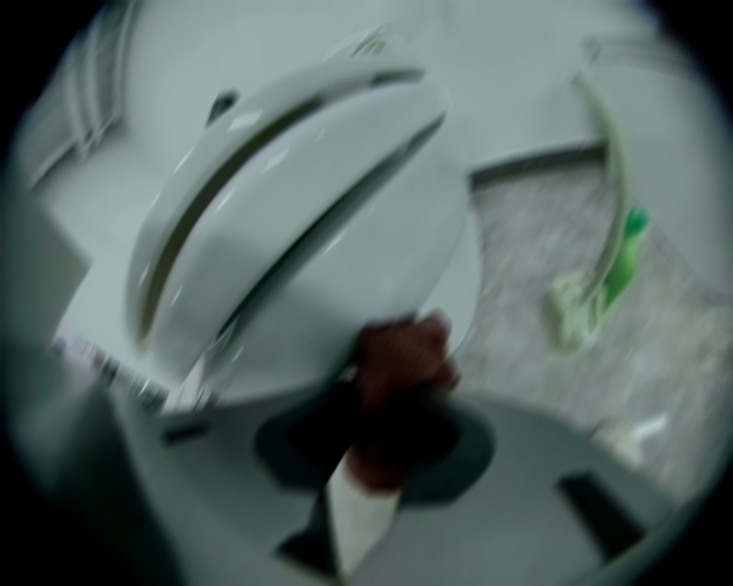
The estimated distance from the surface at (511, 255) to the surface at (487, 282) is 11 cm.
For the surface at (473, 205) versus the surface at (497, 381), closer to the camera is the surface at (497, 381).
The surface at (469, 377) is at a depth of 33 cm.
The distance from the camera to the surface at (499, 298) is 38 cm.
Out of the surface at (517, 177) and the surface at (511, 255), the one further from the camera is the surface at (517, 177).
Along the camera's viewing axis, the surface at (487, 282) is 42 cm out.
